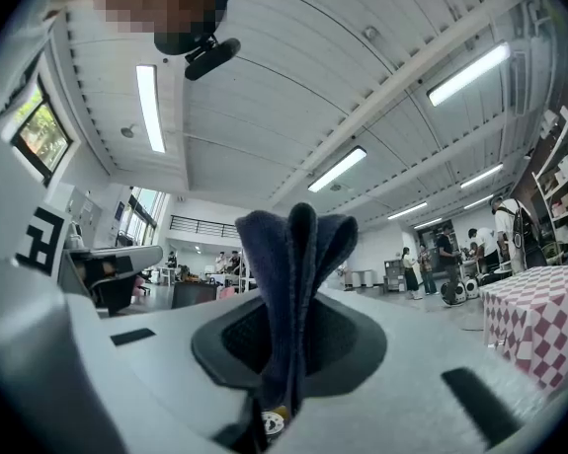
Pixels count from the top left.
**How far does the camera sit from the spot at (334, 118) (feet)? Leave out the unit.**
5.2

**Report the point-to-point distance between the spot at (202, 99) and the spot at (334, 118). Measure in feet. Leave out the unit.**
5.5

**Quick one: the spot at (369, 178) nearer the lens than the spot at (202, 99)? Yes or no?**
No.

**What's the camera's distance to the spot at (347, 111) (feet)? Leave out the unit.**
4.7

